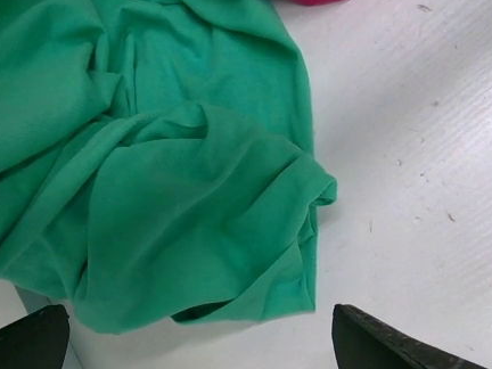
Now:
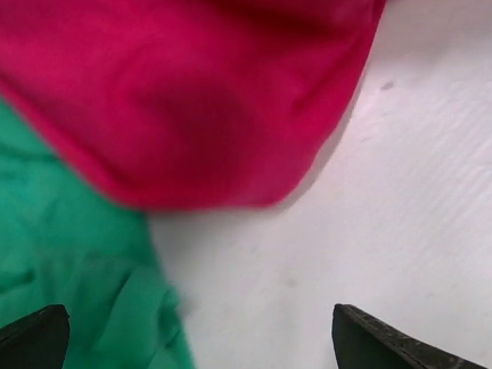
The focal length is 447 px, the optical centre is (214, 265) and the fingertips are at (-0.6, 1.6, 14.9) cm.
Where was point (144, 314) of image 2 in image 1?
[296, 202]
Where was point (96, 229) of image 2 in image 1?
[260, 115]
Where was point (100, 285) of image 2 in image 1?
[266, 159]
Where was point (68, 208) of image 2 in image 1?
[235, 89]
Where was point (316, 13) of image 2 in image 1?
out of view
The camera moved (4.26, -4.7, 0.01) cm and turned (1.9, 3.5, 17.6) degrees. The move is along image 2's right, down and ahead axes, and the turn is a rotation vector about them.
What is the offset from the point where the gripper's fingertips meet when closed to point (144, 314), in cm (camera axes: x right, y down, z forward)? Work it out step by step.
In image 1: (296, 202)
Lens distortion: small
Corrected for the turn = (296, 202) rotated by (-1.9, -3.5, -17.6) degrees = (248, 200)
Disparity in y = 200 − 314 = -114 px
Pixels from centre = 200 − 265 = -65 px
Depth = (focal length × move down − pixels from centre × move ahead) ÷ disparity = (447 × (-4.7) − (-65) × 0.01) ÷ (-114) = (-2100.9 − (-0.65)) ÷ (-114) = -2100.25 ÷ (-114) = 18.4 cm
Right of the camera = (x − centre x) × depth ÷ focal length = (144 − 214) × 18.4 ÷ 447 = -2.9 cm
Down from the camera = (y − centre y) × depth ÷ focal length = (314 − 265) × 18.4 ÷ 447 = 2.0 cm
Offset = (right, down, depth) − fingertips = (-2.9, 2.0, 18.4) − (-0.6, 1.6, 14.9) = (-2.3, 0.4, 3.5) cm
Between the fingers? no
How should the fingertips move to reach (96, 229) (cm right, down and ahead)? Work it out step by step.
In image 1: (260, 115)
Lens distortion: small
Corrected for the turn = (260, 115) rotated by (-1.9, -3.5, -17.6) degrees = (188, 129)
Disparity in y = 129 − 229 = -100 px
Pixels from centre = 129 − 265 = -136 px
Depth = (focal length × move down − pixels from centre × move ahead) ÷ disparity = (447 × (-4.7) − (-136) × 0.01) ÷ (-100) = (-2100.9 − (-1.36)) ÷ (-100) = -2099.54 ÷ (-100) = 21.0 cm
Right of the camera = (x − centre x) × depth ÷ focal length = (96 − 214) × 21.0 ÷ 447 = -5.5 cm
Down from the camera = (y − centre y) × depth ÷ focal length = (229 − 265) × 21.0 ÷ 447 = -1.7 cm
Offset = (right, down, depth) − fingertips = (-5.5, -1.7, 21.0) − (-0.6, 1.6, 14.9) = (-4.9, -3.3, 6.1) cm
Between the fingers? no
